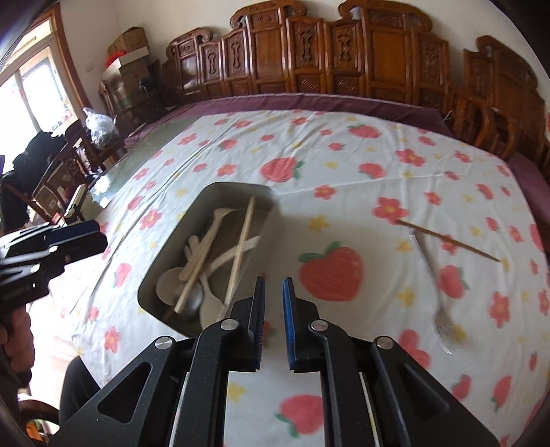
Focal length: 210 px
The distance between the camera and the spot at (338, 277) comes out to 241 mm.
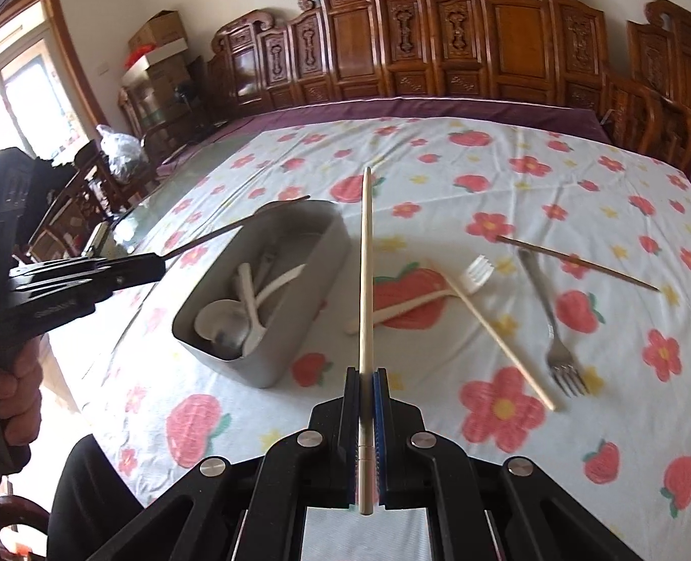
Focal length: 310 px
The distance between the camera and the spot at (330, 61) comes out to 1205 mm.
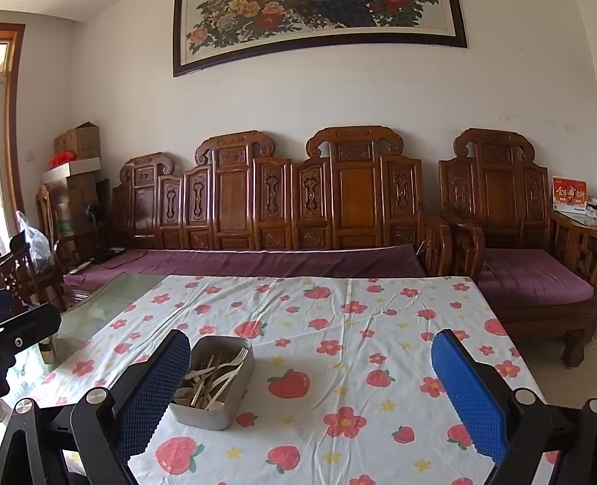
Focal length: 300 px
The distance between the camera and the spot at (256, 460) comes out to 359 mm.
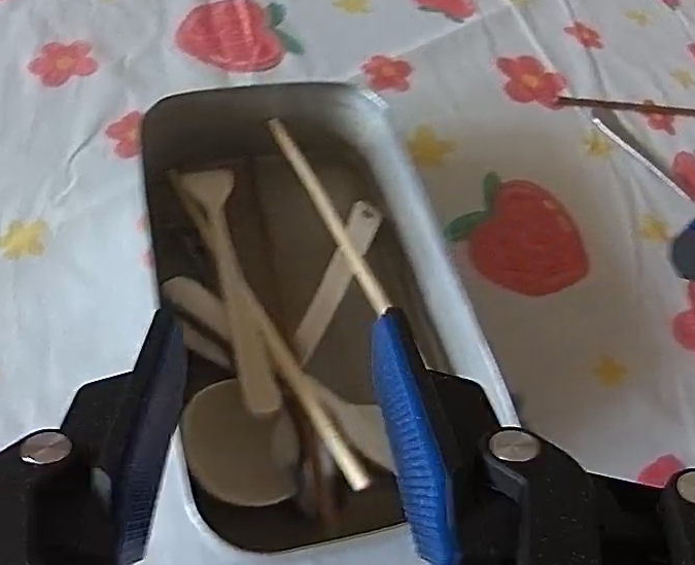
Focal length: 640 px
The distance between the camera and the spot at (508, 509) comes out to 83 mm.
